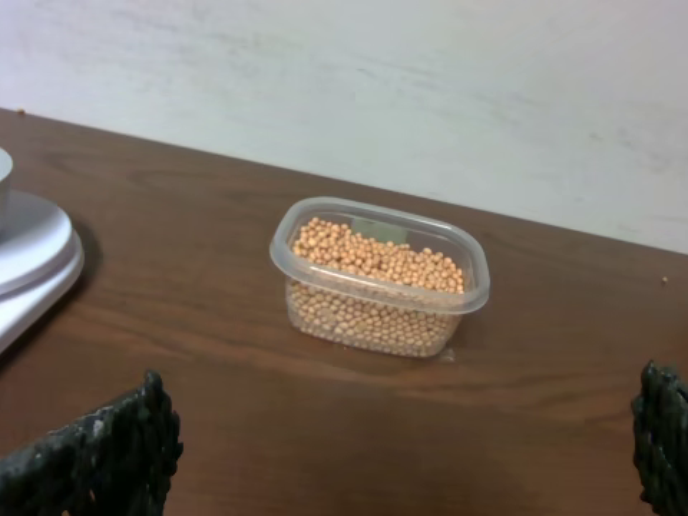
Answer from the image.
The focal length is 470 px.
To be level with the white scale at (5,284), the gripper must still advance 17.0 cm.
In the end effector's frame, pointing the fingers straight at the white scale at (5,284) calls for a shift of 23.6 cm to the left and 5.9 cm down.
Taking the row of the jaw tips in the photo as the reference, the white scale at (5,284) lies above it.
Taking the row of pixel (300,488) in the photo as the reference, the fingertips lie above it.
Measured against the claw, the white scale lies left.
